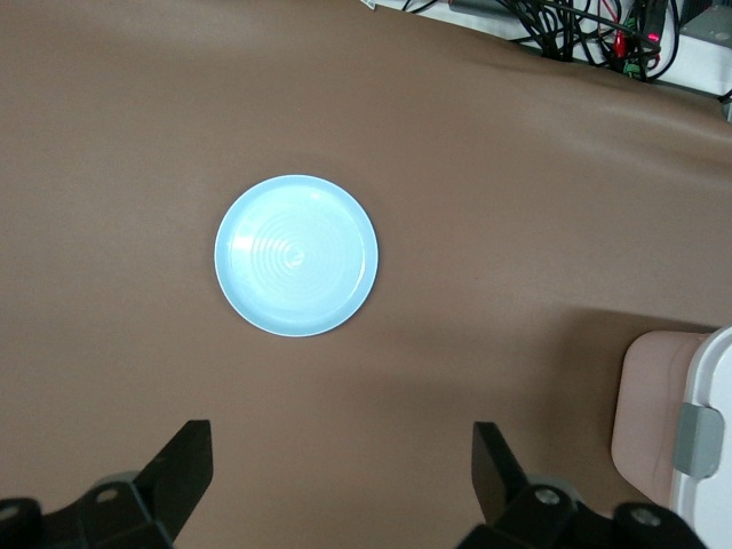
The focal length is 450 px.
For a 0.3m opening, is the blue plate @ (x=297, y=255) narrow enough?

yes

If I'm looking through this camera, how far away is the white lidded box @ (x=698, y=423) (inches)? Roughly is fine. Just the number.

16

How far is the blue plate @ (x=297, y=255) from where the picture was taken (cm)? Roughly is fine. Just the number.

52

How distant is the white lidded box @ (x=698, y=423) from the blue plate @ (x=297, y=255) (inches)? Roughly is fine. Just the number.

17

